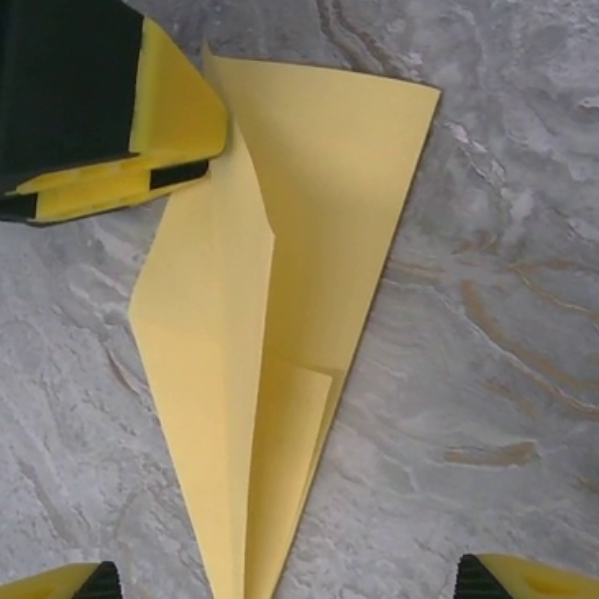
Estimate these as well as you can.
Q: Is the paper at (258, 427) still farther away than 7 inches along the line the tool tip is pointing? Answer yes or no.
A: No
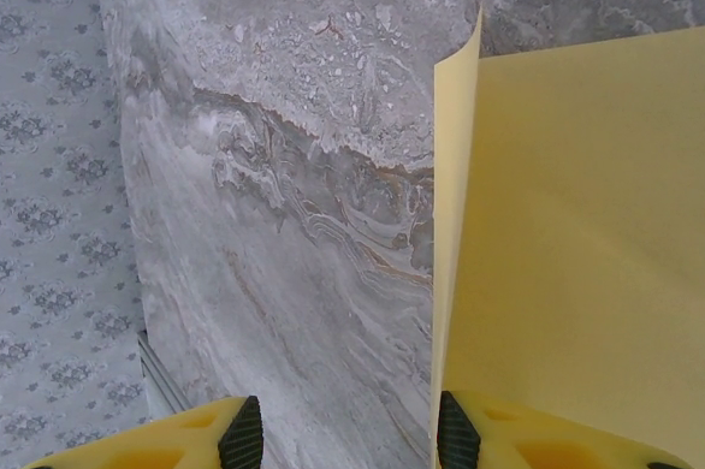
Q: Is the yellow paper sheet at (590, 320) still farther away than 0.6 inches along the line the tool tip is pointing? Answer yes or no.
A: Yes
